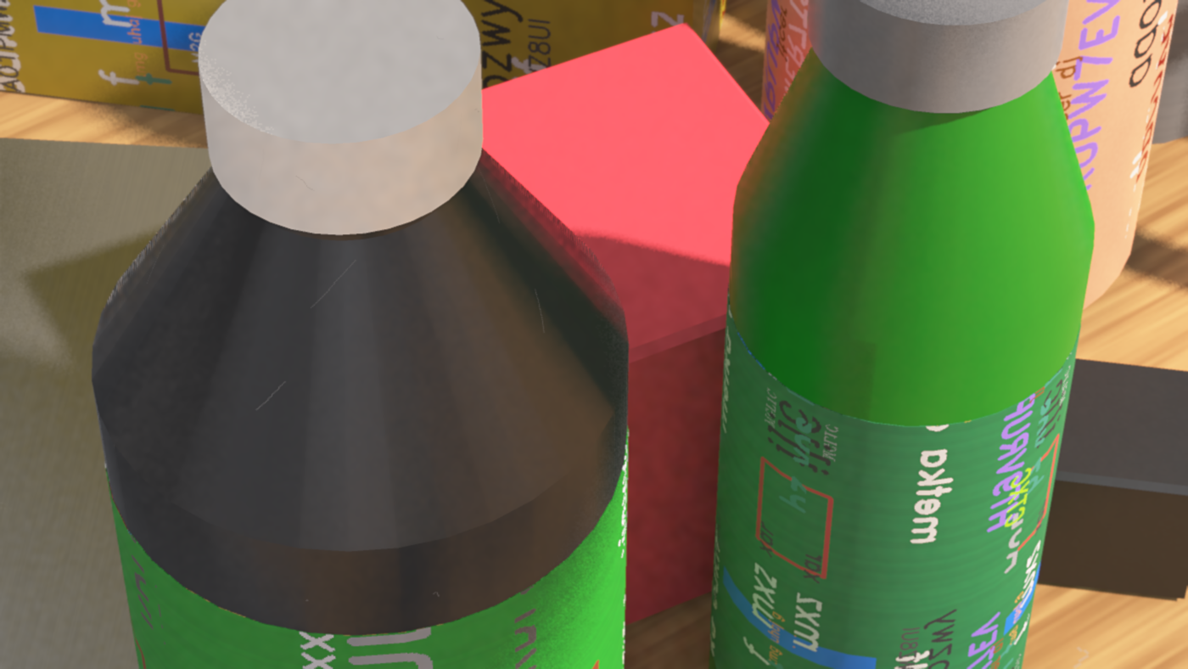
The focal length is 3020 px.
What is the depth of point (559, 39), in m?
0.51
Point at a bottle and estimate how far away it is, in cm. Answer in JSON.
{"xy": [363, 373], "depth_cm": 32.8}
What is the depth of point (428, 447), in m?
0.33
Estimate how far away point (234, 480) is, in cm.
33.3
